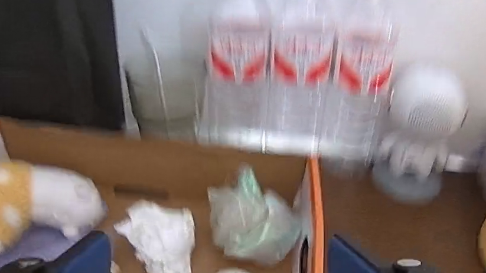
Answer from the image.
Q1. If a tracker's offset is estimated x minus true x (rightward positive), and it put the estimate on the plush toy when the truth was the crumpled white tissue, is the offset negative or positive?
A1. negative

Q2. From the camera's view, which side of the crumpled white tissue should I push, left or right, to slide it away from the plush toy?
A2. left

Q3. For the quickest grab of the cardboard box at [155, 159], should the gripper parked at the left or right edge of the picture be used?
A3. left

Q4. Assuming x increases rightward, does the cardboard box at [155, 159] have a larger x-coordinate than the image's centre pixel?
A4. no

